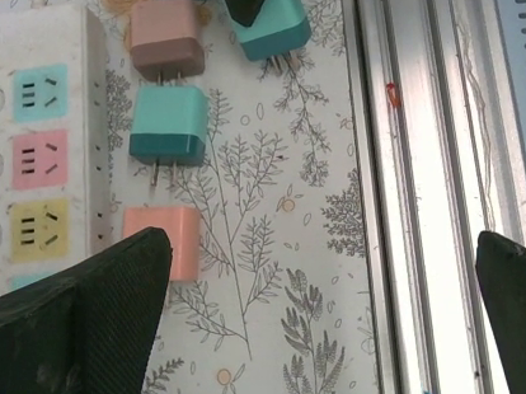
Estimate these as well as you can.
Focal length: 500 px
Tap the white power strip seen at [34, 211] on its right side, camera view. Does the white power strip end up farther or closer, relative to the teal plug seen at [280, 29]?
Farther.
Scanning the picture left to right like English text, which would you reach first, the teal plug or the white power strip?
The white power strip.
